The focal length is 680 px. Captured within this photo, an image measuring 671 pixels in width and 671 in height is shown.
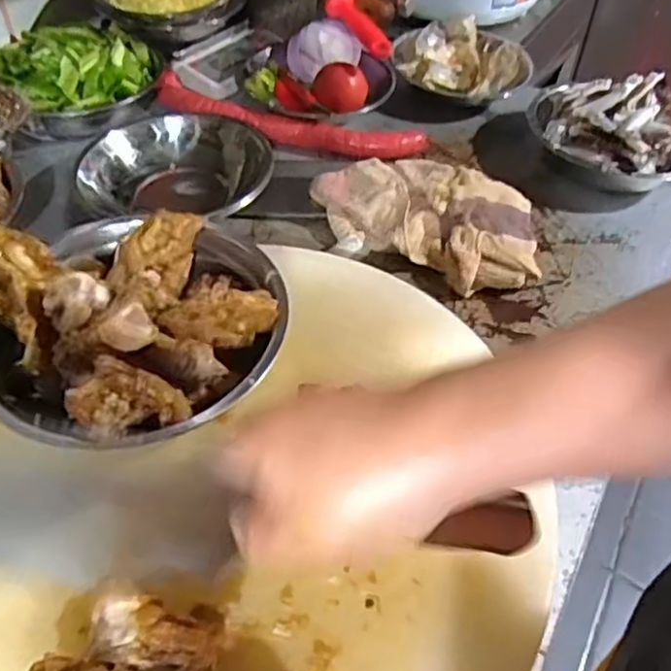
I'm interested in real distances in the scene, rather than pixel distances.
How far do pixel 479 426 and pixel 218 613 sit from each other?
8.79 inches

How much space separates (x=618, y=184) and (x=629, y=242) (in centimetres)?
7.7

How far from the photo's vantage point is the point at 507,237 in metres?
0.659

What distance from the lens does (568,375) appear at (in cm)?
26.0

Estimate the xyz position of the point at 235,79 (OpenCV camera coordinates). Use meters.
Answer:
(-0.122, -0.314, 0.803)

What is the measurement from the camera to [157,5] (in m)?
0.785

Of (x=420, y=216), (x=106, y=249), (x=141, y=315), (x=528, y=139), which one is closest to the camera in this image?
(x=141, y=315)

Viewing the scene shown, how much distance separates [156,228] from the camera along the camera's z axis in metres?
0.517

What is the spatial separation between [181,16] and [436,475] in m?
0.720

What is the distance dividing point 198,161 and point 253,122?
91mm

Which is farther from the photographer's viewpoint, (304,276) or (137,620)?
(304,276)

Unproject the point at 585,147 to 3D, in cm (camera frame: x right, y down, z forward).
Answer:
(27.5, -20.8, 71.6)

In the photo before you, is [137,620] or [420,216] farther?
[420,216]

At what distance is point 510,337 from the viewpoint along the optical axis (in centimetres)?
60.7

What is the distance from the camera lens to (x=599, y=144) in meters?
0.705

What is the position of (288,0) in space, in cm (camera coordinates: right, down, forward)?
(-6.4, -45.4, 87.5)

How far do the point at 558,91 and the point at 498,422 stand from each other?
66.4cm

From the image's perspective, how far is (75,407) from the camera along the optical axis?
1.288 feet

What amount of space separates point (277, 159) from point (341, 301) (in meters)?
0.269

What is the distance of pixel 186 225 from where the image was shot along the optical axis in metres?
0.522

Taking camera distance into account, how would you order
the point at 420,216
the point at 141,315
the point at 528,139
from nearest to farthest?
1. the point at 141,315
2. the point at 420,216
3. the point at 528,139

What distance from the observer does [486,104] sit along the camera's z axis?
84.8cm

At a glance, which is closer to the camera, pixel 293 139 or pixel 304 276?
pixel 304 276
